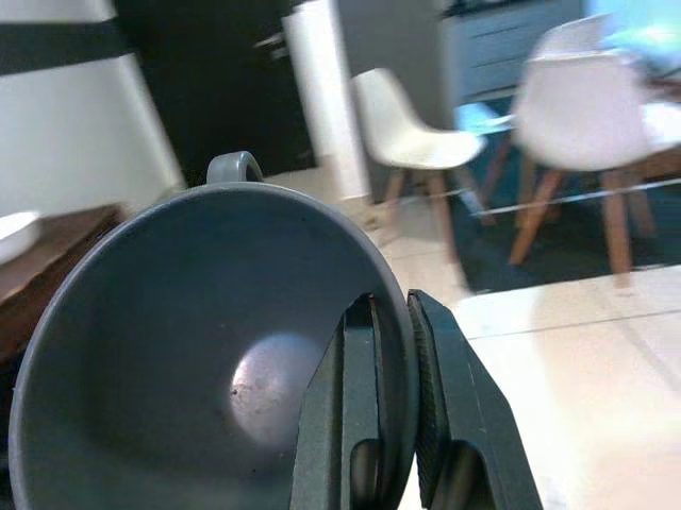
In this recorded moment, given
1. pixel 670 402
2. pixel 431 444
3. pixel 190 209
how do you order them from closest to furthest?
1. pixel 431 444
2. pixel 190 209
3. pixel 670 402

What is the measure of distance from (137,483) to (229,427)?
2.5 cm

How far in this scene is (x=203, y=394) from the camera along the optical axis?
123 millimetres

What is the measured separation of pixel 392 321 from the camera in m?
0.079

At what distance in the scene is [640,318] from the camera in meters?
1.092

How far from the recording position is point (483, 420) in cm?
6.4

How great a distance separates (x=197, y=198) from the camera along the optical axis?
3.79 inches

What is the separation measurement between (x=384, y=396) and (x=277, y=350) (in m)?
0.063

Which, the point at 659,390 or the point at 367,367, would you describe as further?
the point at 659,390

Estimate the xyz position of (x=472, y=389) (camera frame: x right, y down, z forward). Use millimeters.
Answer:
(21, 22, 68)

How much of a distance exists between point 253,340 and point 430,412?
76 millimetres

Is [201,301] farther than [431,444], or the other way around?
[201,301]

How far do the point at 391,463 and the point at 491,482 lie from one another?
18 millimetres

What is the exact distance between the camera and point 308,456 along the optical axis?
0.060 metres

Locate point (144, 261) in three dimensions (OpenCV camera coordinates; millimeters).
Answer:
(-48, 4, 108)

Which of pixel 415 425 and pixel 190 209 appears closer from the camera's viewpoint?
pixel 415 425

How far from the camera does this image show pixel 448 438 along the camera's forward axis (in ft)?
0.197

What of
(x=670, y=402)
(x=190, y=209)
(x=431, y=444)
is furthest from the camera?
(x=670, y=402)

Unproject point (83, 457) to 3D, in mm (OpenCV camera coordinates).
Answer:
(-59, 49, 100)

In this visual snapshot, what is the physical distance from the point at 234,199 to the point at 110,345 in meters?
0.052

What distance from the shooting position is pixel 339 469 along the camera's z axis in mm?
58

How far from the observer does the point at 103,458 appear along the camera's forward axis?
0.104m

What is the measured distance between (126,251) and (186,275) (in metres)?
0.017
